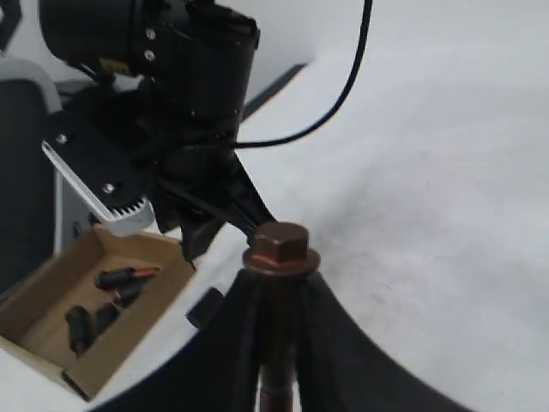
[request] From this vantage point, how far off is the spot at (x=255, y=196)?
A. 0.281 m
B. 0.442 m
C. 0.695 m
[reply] A. 0.281 m
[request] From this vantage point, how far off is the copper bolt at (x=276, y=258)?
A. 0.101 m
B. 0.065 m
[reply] A. 0.101 m
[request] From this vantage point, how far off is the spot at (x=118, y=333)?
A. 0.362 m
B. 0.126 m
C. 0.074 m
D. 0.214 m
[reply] A. 0.362 m
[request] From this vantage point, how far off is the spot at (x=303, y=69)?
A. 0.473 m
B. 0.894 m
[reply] B. 0.894 m
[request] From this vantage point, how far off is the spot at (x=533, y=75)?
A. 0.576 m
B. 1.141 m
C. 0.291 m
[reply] A. 0.576 m
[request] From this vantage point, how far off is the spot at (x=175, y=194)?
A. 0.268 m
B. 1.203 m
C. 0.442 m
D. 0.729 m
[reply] A. 0.268 m
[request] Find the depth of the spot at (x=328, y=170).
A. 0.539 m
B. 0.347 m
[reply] A. 0.539 m
